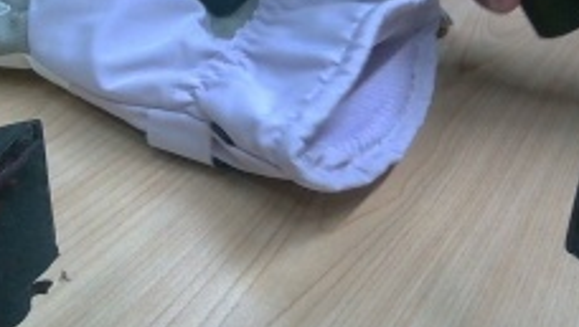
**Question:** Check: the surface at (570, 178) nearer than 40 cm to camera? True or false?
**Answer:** true

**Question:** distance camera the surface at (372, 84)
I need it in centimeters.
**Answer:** Along the camera's viewing axis, the surface at (372, 84) is 18.7 cm out.

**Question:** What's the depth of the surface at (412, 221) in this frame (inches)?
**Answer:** The z-distance from the camera to the surface at (412, 221) is 7.3 in.

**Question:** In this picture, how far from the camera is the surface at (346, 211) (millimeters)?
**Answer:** In camera coordinates, the surface at (346, 211) has a depth of 187 mm.

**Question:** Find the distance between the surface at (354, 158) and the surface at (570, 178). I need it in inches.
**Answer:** In the real scene, the surface at (354, 158) and the surface at (570, 178) are separated by 3.4 in, point to point.

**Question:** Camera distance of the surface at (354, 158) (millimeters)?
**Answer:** The surface at (354, 158) sits 179 mm from the camera.

